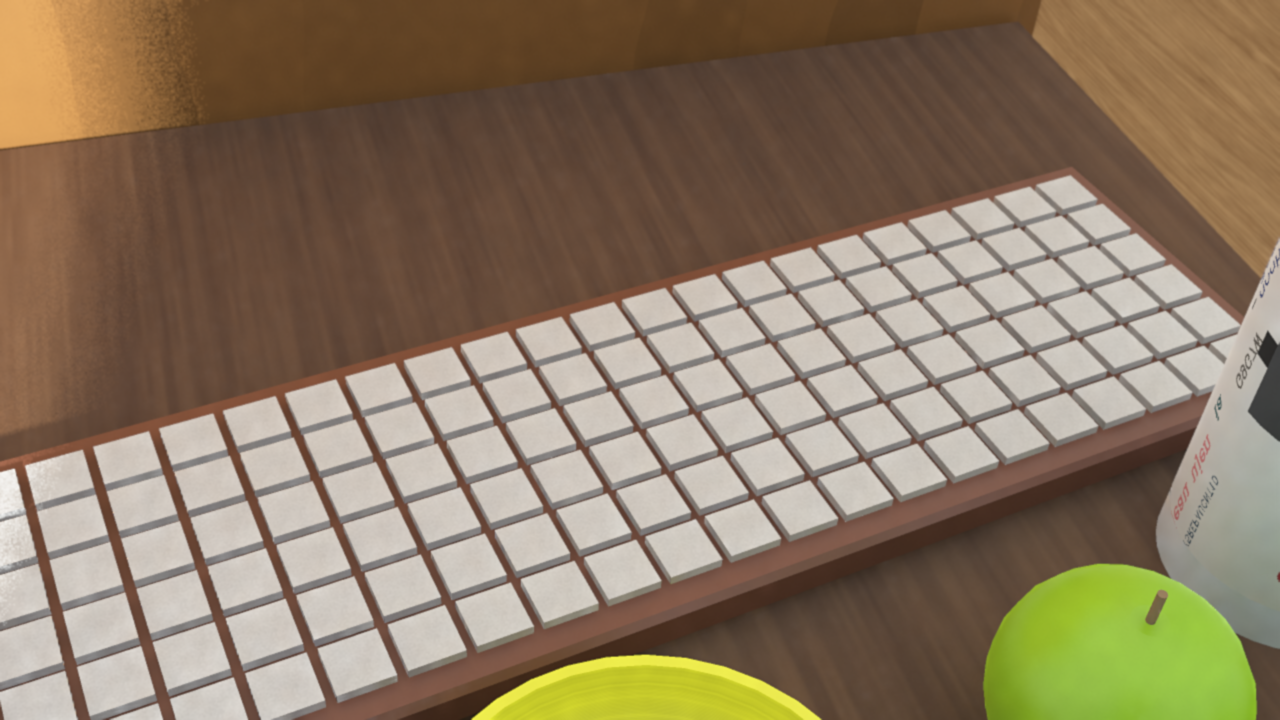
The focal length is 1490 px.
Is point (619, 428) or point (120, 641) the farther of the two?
point (619, 428)

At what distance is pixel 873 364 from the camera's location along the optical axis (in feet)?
1.571

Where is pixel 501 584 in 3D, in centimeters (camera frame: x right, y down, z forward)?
(-3.8, 6.2, 41.0)

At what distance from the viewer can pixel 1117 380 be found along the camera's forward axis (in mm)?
479

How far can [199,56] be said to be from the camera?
1.872 feet

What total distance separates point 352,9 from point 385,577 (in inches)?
10.33

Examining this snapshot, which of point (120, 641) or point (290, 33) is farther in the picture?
point (290, 33)

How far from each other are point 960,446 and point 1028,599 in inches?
3.38

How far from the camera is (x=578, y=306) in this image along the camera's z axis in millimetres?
497

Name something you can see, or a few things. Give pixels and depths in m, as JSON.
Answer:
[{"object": "keyboard", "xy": [600, 469], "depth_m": 0.442}]

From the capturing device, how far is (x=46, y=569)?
40.6 centimetres

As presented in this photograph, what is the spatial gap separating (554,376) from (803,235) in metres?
0.134

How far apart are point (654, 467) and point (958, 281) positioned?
0.143 m

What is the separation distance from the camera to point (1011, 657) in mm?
365

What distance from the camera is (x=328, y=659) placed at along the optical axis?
386mm

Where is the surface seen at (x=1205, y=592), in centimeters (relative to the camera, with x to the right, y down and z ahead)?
(16.3, 6.7, 42.9)

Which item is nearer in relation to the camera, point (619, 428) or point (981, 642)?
point (981, 642)

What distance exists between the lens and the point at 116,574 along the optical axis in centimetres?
40.2
